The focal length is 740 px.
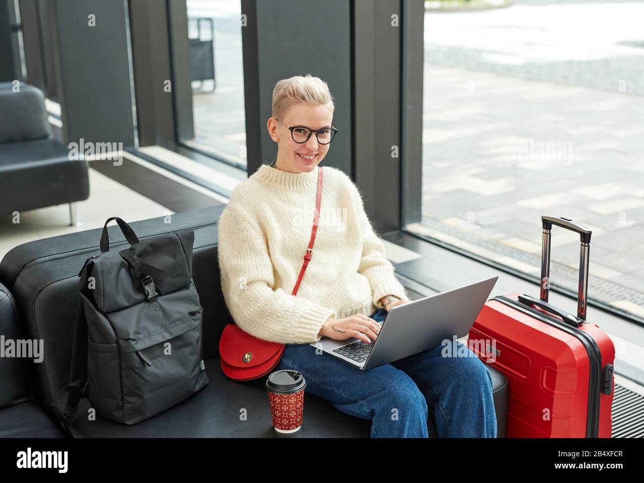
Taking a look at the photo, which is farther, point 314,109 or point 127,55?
point 127,55

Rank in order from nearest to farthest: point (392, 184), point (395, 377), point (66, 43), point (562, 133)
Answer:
point (395, 377)
point (562, 133)
point (392, 184)
point (66, 43)

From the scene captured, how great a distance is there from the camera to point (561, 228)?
377 centimetres

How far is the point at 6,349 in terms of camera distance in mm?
1954

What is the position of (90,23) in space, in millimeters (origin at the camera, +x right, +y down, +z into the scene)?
(-2011, -1895, 6467)

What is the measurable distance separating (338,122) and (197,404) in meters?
2.33

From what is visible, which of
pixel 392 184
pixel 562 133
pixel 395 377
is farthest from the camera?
pixel 392 184

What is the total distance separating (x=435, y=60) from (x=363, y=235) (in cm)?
200

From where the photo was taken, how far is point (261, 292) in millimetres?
2101

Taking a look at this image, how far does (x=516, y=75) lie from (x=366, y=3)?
89 centimetres

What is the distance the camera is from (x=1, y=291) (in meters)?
1.97

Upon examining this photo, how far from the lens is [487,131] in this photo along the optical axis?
3.96m

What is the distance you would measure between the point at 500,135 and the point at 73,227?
8.94 ft

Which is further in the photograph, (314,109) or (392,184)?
(392,184)

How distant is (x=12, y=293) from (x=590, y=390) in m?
1.67

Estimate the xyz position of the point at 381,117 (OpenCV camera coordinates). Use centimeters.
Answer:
(33, -70, 420)

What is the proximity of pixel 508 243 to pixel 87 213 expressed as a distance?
284 centimetres

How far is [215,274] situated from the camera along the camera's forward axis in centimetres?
233

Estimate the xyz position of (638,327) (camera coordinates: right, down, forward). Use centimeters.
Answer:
(136, 37, 320)

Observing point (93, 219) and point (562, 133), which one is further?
point (93, 219)

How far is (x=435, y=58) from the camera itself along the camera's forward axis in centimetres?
410

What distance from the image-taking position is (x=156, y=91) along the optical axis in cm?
683

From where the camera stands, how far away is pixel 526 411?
2.23m
